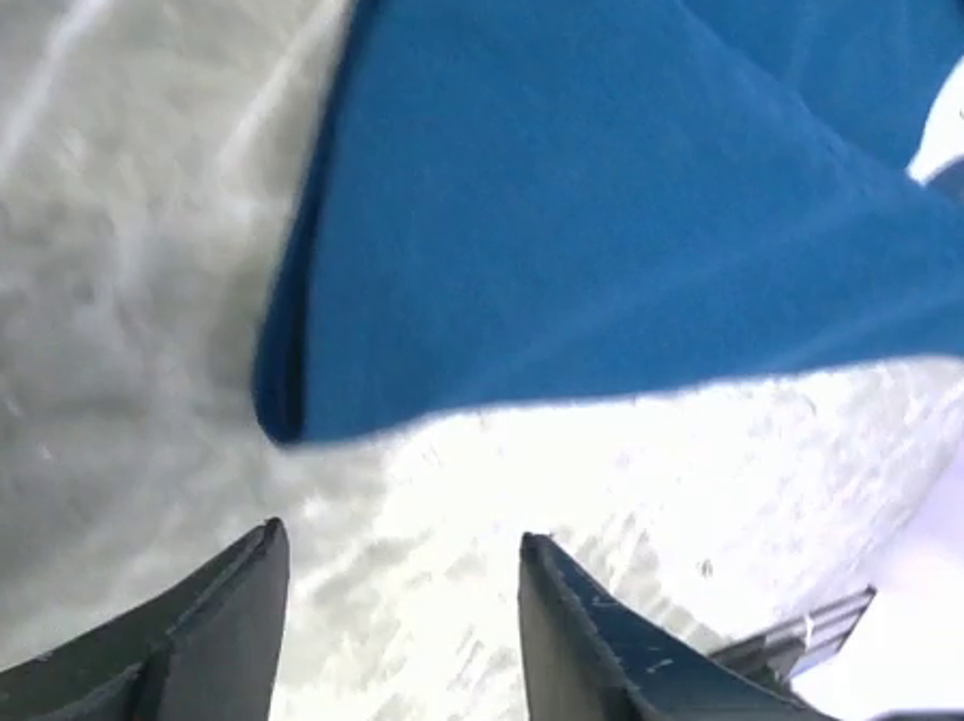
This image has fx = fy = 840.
Query: How far am I from the blue cloth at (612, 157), measured at the fingertips, in m? Round it. Leave out the unit.
Result: 0.11
